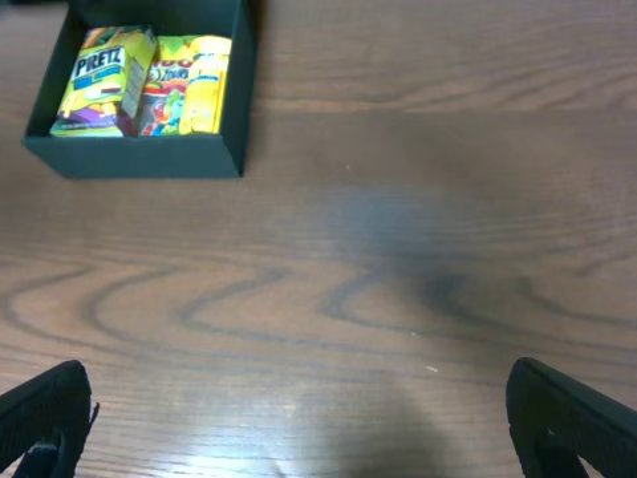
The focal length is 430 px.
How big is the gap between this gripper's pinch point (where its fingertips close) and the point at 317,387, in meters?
0.29

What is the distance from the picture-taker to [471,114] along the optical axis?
46.1 centimetres

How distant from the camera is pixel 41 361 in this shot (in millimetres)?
388

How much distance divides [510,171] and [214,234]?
11.77 inches

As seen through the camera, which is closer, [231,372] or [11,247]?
[231,372]

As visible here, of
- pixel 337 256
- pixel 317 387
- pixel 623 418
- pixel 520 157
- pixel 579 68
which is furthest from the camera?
pixel 579 68

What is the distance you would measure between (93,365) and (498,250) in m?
0.39

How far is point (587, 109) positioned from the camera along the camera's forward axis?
0.46 m

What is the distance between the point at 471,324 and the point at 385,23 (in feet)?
1.19

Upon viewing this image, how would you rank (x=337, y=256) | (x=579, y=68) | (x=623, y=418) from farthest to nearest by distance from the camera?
(x=579, y=68) → (x=337, y=256) → (x=623, y=418)

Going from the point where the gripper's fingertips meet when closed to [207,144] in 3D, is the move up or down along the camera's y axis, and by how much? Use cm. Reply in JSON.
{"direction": "up", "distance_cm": 12.0}

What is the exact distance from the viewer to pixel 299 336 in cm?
38.6

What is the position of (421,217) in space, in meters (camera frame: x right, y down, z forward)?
(0.098, -0.021, 0.421)

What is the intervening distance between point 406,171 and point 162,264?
26.1 cm

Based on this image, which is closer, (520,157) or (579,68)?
(520,157)

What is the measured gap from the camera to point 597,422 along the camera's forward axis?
70 mm

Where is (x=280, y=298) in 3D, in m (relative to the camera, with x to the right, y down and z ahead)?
(-0.036, 0.055, 0.399)

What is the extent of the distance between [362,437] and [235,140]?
29.6cm

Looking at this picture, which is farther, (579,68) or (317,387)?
(579,68)

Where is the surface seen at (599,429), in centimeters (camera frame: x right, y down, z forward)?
(4.4, 3.0, 7.0)

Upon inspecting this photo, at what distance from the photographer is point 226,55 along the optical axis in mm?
446

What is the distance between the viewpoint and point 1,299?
413 millimetres

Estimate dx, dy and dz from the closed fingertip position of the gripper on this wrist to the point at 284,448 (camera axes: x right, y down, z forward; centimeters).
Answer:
(-2.2, 13.8, 25.8)

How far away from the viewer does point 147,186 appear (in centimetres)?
45.1

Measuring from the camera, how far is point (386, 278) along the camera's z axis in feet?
1.32

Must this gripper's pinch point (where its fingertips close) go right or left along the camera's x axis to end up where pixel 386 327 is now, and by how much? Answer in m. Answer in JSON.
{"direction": "right", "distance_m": 0.066}

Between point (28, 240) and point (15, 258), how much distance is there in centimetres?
2.2
